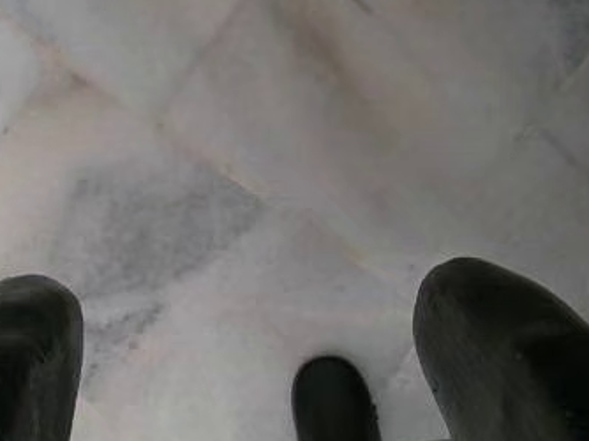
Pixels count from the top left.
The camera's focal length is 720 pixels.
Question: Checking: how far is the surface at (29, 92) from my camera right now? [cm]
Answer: Approx. 67.3 centimeters

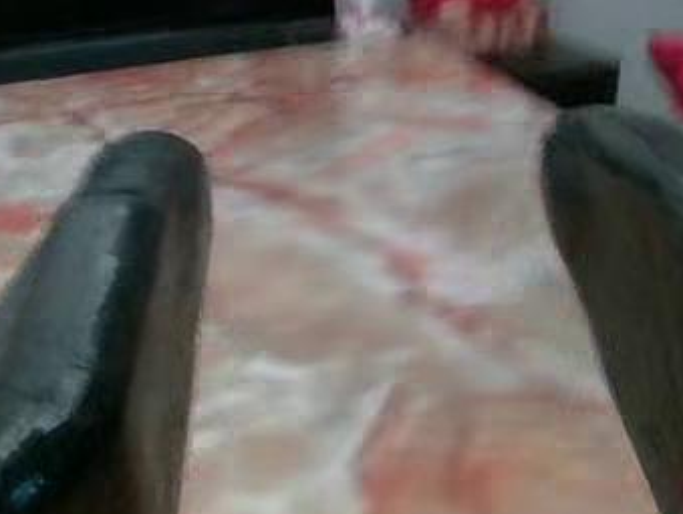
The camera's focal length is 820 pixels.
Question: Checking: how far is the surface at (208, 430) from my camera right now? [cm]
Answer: Approx. 31.7 centimeters

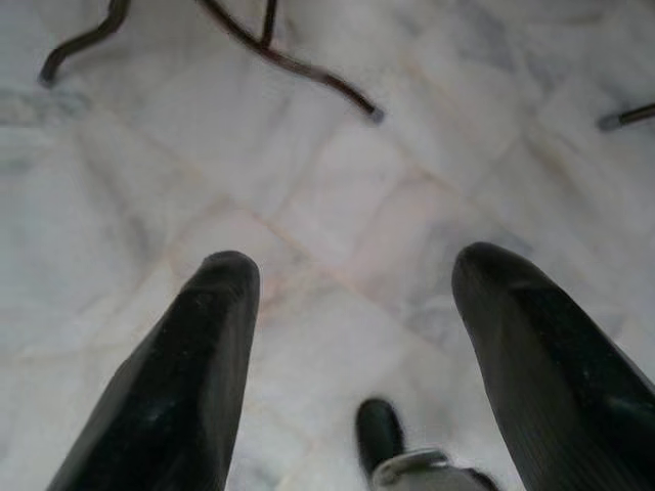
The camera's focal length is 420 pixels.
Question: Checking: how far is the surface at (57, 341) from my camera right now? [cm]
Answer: Approx. 66.2 centimeters

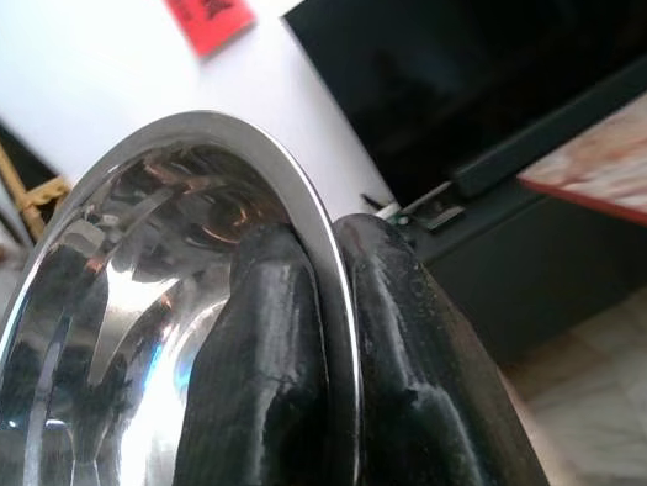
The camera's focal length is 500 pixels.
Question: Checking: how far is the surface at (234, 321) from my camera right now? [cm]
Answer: Approx. 6.3 centimeters

